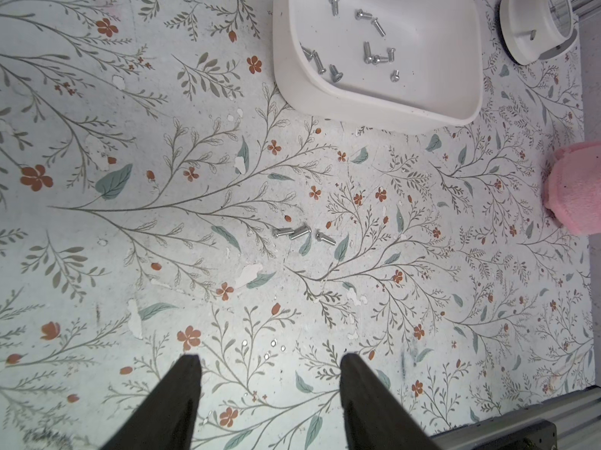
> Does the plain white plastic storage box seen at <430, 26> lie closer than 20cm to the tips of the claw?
No.
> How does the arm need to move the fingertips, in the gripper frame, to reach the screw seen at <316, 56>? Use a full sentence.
Measured from the fingertips in the gripper frame, the screw seen at <316, 56> lies 4.5cm to the right, 11.4cm up and 26.1cm forward.
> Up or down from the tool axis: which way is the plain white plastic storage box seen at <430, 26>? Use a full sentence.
To aim directly at the plain white plastic storage box seen at <430, 26>, the end effector must shift, in its own frame, up.
